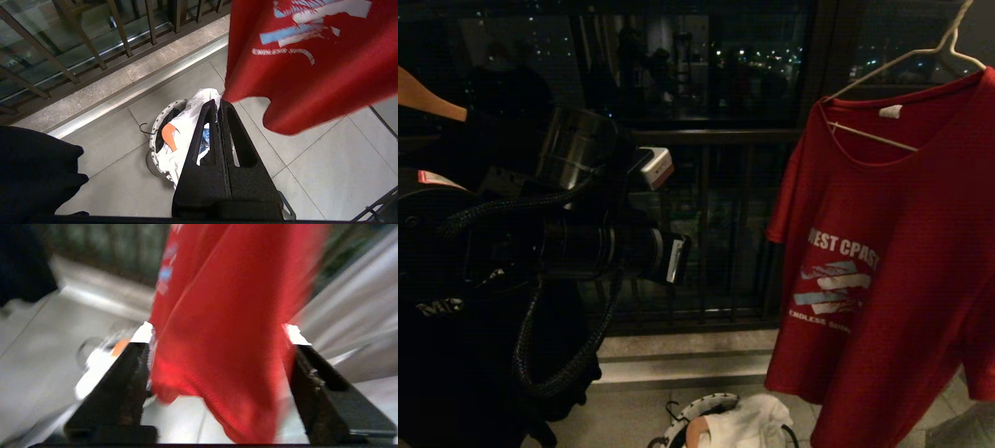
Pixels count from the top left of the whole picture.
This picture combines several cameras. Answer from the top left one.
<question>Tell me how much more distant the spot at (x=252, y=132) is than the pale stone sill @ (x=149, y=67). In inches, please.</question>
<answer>9.4 inches.</answer>
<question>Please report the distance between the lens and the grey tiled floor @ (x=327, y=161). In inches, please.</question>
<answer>48.0 inches.</answer>
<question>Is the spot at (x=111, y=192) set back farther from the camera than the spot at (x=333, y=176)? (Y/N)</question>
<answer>N.</answer>
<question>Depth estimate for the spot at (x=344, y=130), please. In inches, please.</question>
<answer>50.9 inches.</answer>
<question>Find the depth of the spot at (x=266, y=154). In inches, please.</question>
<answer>46.8 inches.</answer>
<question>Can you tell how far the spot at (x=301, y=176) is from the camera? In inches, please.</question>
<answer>46.4 inches.</answer>
